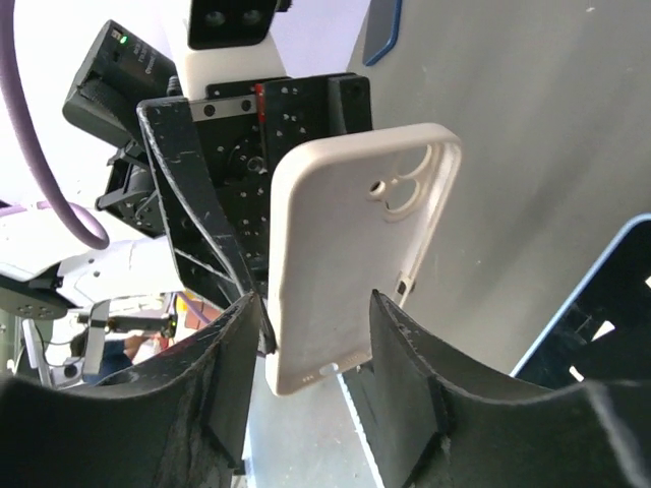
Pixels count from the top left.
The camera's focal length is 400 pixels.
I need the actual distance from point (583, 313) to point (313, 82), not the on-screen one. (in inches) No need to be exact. 8 inches.
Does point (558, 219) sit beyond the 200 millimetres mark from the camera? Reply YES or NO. YES.
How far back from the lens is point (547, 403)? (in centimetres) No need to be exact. 4 centimetres.
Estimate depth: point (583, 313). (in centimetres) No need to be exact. 22 centimetres.
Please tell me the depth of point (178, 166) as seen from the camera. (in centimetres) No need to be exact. 18 centimetres.
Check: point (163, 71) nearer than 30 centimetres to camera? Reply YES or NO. YES.
